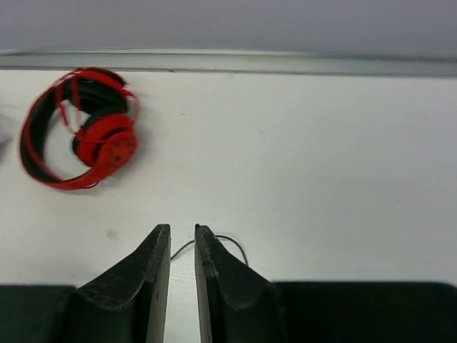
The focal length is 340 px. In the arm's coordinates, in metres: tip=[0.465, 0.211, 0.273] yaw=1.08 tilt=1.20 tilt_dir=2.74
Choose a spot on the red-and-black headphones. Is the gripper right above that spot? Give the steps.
Red-and-black headphones: at (105, 142)
Spot straight below the gripper: (239, 276)
Error right in the picture ~ -0.146 m
Error up in the picture ~ 0.155 m
Picture right, in the arm's axes = (cos(yaw), sin(yaw)) = (cos(1.08), sin(1.08)) = (0.471, 0.882)
Picture up, in the arm's axes = (-sin(yaw), cos(yaw)) = (-0.882, 0.471)
Move = error right * picture right + error up * picture up = -0.146 * (0.471, 0.882) + 0.155 * (-0.882, 0.471) = (-0.205, -0.056) m
Target = tip + move = (0.465, 0.211) + (-0.205, -0.056) = (0.260, 0.155) m
Length of the move = sqrt((-0.205)**2 + (-0.056)**2) = 0.213 m
Lined up (within 0.02 m)? 0.213 >= 0.02, so no
